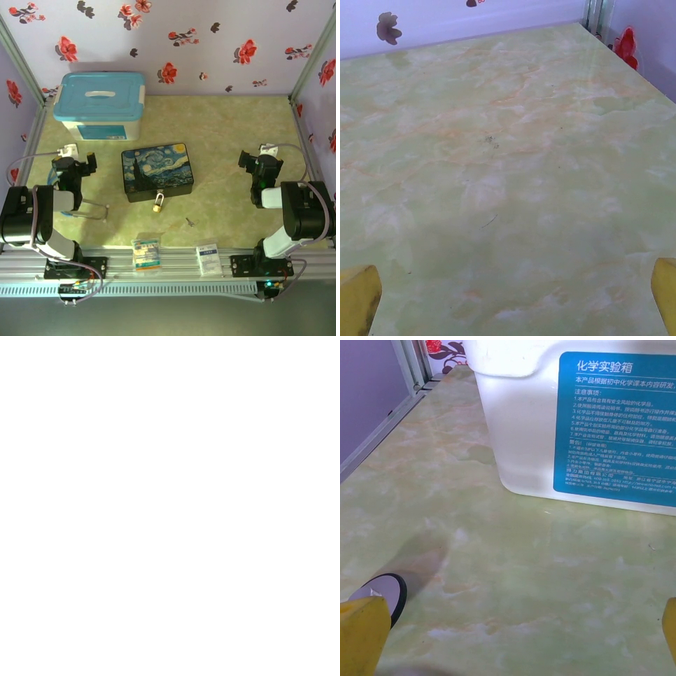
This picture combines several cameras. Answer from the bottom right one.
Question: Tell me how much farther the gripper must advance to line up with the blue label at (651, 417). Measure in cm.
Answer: 8.5

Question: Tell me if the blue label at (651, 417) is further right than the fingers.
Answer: yes

